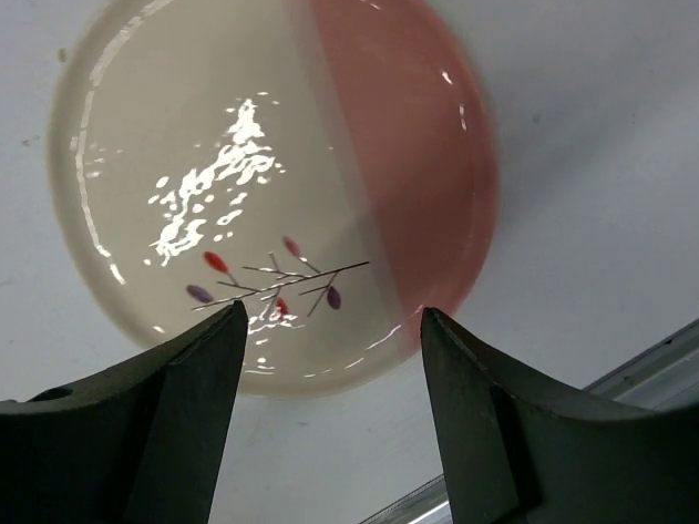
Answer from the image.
What's the range from the camera to the point at (688,144) (mm)? Leave out the unit.
Answer: 199
What's the camera's distance to the point at (685,121) (mm)? Leave out the unit.
Answer: 197
Tell me the distance between the camera and the point at (512,104). Report lengths in mm. Leave out the unit.
Answer: 202
